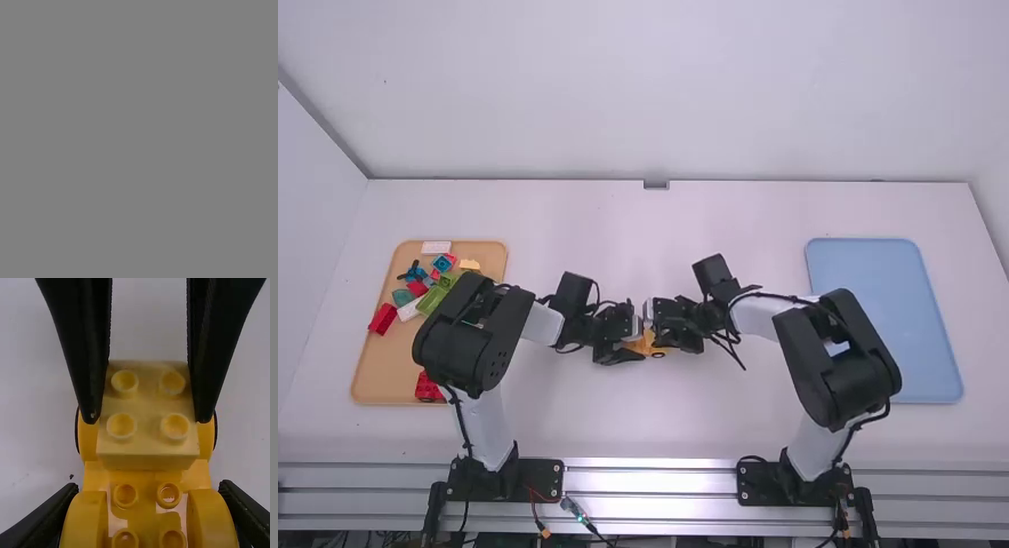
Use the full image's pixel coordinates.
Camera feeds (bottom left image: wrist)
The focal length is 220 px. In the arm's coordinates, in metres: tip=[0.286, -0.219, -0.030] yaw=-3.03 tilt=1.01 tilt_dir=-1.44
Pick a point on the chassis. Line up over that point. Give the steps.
Chassis: at (153, 525)
Spot straight below the gripper: (148, 494)
Gap right in the image ≈ 0.003 m
Gap up in the image ≈ -0.013 m
Image right, in the arm's axes = (cos(yaw), sin(yaw)) = (cos(-3.03), sin(-3.03)) = (-0.994, -0.111)
Image up, in the arm's axes = (-sin(yaw), cos(yaw)) = (0.111, -0.994)
Move = gap right × image right + gap up × image up = 0.003 × (-0.994, -0.111) + (-0.013) × (0.111, -0.994) = (-0.004, 0.013) m
Goal = tip + move = (0.286, -0.219) + (-0.004, 0.013) = (0.282, -0.206) m
Distance to move = √((-0.004)² + 0.013²) = 0.014 m
Lined up already (within 0.02 m)? 0.014 < 0.02, so yes
